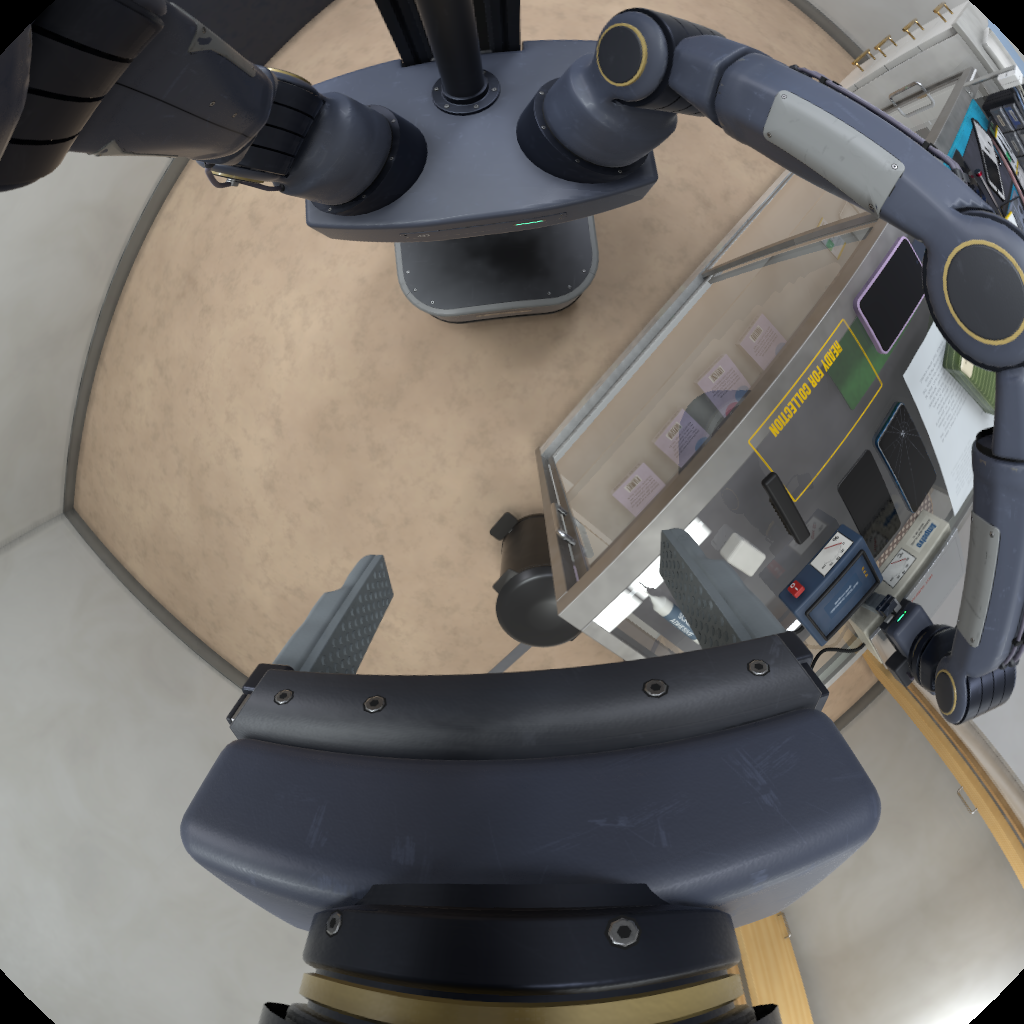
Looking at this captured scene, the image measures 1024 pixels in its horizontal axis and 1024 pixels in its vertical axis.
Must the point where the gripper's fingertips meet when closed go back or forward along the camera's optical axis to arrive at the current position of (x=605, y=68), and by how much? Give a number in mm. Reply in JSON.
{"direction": "forward", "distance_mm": 49}

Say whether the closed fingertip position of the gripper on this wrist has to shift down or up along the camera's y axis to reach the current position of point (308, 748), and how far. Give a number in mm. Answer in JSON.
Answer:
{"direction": "down", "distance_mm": 21}

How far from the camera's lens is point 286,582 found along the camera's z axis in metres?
1.439

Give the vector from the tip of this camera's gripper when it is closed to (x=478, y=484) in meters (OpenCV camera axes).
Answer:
(-0.109, -0.107, 1.122)

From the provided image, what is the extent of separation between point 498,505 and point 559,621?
0.455 meters

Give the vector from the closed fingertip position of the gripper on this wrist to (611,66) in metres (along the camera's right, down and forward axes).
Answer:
(0.084, -0.416, 0.042)

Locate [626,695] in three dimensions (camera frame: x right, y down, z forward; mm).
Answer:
(20, 31, 64)

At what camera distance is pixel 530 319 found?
1.104 metres

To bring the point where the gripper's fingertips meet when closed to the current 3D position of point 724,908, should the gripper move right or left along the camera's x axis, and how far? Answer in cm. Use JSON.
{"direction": "right", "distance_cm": 2.5}

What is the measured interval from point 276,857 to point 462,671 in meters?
1.643

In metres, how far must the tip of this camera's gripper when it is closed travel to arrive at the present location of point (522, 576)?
0.831

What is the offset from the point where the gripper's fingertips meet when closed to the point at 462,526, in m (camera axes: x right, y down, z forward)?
(-0.165, 0.026, 1.174)

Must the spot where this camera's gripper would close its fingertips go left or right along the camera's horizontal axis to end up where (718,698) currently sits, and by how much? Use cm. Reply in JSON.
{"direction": "right", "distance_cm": 3.1}

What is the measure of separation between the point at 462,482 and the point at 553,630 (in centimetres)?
54.2

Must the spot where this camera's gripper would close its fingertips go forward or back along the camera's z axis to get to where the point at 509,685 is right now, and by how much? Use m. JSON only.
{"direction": "back", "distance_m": 0.092}

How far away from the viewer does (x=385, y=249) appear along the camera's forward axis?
102.6cm

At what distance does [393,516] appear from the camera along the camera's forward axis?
132.9 centimetres

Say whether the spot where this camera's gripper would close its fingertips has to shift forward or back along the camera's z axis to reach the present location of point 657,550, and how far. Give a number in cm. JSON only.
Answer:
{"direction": "forward", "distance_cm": 25.5}

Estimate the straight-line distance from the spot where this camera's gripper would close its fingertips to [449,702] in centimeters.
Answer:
9.7

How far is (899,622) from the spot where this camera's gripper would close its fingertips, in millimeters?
443
